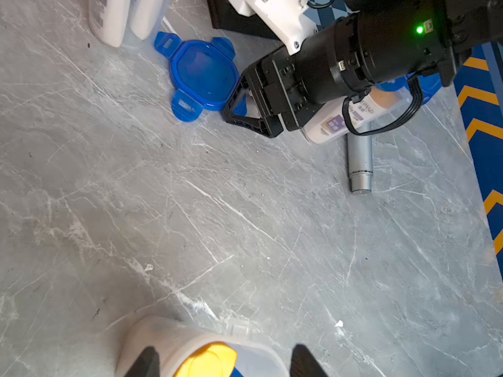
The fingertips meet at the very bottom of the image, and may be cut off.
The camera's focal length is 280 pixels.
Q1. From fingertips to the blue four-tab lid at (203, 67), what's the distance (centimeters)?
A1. Roughly 30.6cm

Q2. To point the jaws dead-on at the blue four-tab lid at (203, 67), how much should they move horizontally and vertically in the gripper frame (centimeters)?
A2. Left by 2.7cm, then up by 6.9cm

